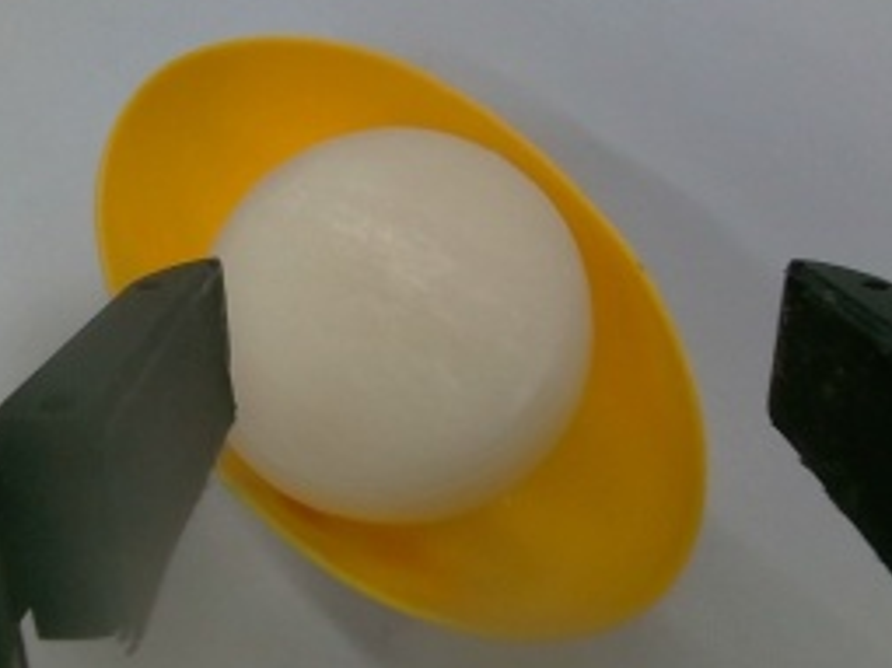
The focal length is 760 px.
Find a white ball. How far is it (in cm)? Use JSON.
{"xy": [407, 295], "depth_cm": 9.8}
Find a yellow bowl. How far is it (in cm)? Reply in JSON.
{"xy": [554, 561], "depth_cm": 12.2}
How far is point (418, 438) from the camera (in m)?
0.09
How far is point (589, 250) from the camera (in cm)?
11.9
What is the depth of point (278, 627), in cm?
16.2
